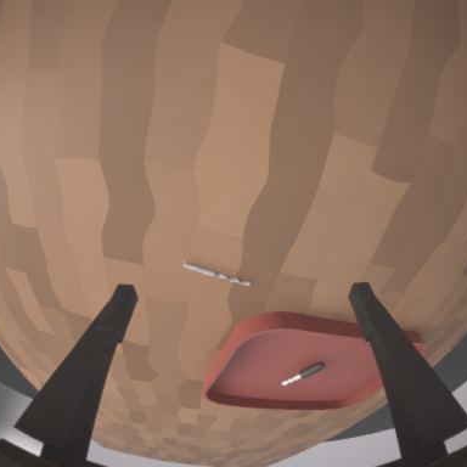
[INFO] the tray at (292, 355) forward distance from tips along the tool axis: 5.6 cm.
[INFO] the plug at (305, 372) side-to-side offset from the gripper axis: 7.4 cm right.
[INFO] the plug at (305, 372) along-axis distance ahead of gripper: 4.8 cm.
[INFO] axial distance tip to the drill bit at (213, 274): 5.4 cm.
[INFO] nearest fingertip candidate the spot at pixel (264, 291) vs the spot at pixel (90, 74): The spot at pixel (264, 291).
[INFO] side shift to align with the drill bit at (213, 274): 2.1 cm left.
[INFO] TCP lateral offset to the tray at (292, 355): 5.4 cm right.
